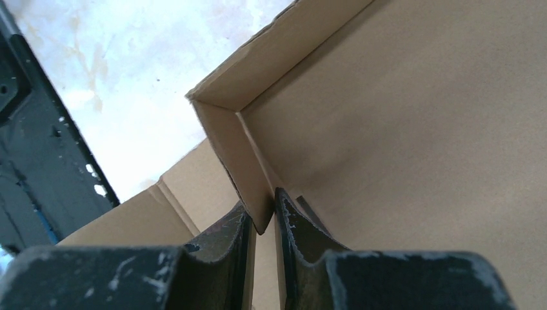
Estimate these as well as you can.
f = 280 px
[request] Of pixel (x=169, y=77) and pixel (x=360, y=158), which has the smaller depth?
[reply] pixel (x=360, y=158)
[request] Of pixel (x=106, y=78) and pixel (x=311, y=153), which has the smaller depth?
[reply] pixel (x=311, y=153)
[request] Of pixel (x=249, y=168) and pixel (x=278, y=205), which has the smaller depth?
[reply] pixel (x=278, y=205)
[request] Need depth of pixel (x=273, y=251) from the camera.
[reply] 17.2 cm
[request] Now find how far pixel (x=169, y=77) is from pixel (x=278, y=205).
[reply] 12.2 cm
